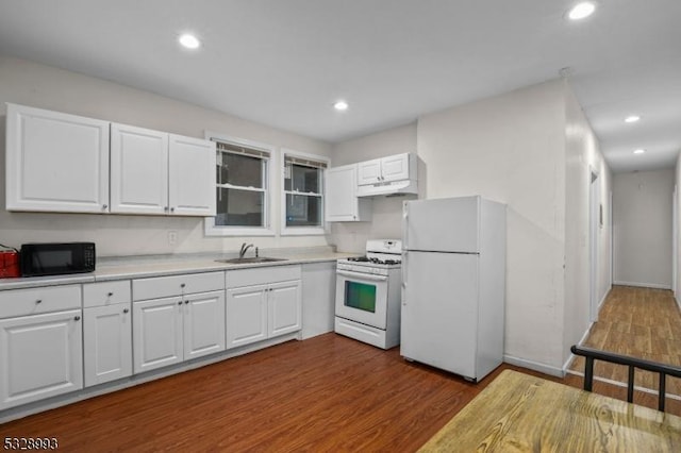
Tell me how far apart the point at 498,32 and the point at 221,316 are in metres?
3.21

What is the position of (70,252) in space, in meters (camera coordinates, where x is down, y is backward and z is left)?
(0.20, -2.54, 2.05)

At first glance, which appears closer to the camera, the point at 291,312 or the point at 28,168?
the point at 28,168

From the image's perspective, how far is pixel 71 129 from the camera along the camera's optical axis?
8.56 feet

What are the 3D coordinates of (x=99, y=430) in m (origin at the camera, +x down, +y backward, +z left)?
(1.30, -2.13, 1.54)

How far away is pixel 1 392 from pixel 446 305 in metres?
3.24

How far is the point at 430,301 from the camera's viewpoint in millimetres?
3061

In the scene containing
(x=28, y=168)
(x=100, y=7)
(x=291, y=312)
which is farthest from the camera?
(x=291, y=312)

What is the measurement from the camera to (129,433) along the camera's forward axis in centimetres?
210

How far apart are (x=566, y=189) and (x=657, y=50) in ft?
3.73

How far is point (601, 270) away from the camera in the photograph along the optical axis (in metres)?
5.50

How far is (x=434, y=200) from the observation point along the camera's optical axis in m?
3.02

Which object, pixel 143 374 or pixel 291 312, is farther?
pixel 291 312

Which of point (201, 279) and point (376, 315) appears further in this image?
point (376, 315)

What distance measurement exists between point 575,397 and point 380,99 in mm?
3035

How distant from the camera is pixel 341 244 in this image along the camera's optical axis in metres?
5.07

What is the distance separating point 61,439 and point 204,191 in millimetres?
2153

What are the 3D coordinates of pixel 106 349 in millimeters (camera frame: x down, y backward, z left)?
(932, -2531, 1771)

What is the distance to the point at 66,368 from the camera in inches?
93.0

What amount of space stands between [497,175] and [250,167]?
2.89 metres

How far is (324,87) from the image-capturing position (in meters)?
3.20

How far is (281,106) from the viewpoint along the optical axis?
368 centimetres

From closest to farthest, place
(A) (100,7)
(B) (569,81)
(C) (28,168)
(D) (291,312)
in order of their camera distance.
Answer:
(A) (100,7), (C) (28,168), (B) (569,81), (D) (291,312)
